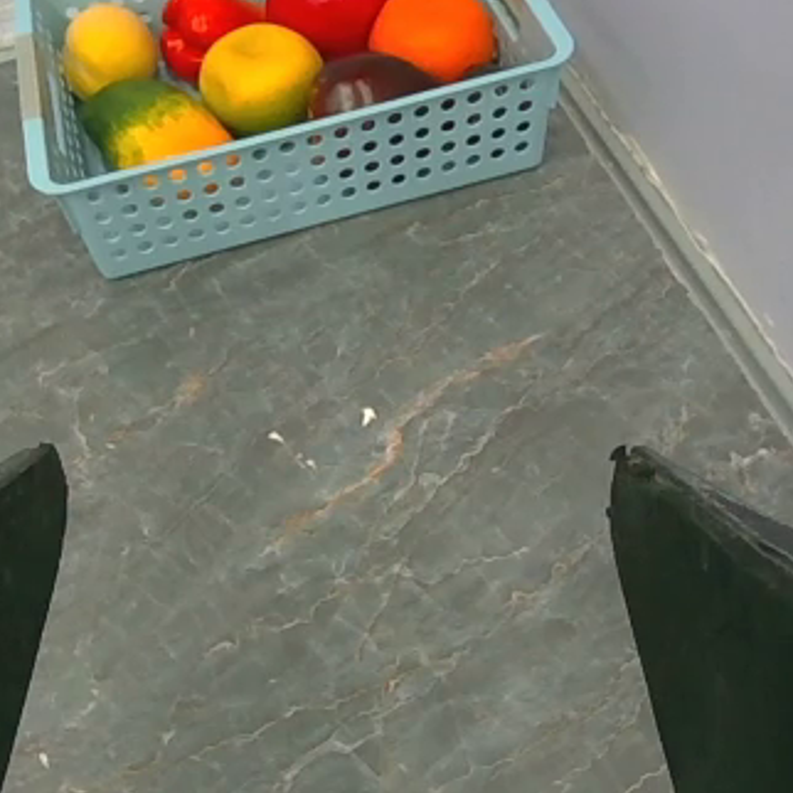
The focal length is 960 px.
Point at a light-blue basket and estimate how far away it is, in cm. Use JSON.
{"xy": [254, 188], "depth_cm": 52.5}
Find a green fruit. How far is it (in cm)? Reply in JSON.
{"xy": [139, 124], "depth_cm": 54.9}
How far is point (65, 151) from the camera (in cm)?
53.5
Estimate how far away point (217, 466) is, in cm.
47.9
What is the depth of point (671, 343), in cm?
49.3
